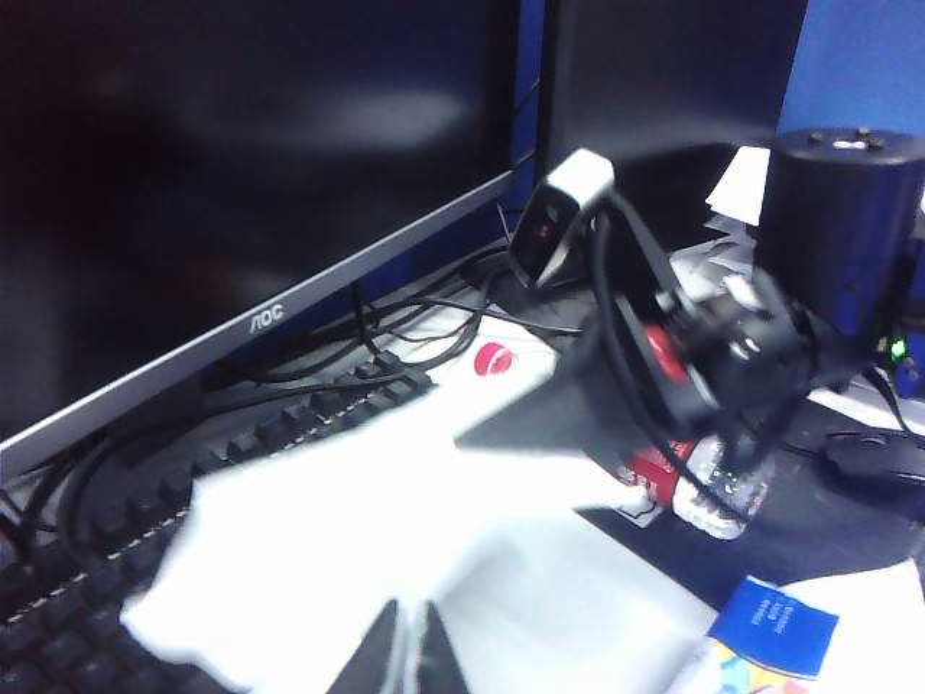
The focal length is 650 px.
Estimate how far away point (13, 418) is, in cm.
25.0
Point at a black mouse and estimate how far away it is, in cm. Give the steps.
Pixel: (872, 459)
Endpoints: (873, 485), (877, 432)
Size in pixels = √((877 - 873)² + (485 - 432)²) = 53 px
Real size ≈ 3.8 cm
Distance from the camera = focal length · real size / size in pixels = 650 · 3.8 / 53 = 46.6 cm
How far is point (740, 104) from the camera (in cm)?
66.8
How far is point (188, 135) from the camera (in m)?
0.287
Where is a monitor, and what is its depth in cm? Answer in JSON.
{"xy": [217, 159], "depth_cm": 30.4}
